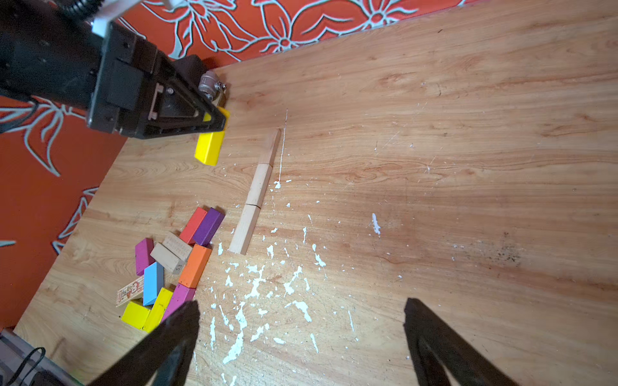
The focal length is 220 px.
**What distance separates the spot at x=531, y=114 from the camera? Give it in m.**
0.29 m.

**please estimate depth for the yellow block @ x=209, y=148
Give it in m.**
0.28 m.

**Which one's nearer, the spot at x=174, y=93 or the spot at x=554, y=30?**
The spot at x=174, y=93.

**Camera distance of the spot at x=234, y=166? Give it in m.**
0.44 m.

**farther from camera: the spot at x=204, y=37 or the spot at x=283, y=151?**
The spot at x=204, y=37.

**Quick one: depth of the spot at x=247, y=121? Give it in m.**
0.49 m.

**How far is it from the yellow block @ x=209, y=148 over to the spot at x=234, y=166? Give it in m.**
0.17 m.

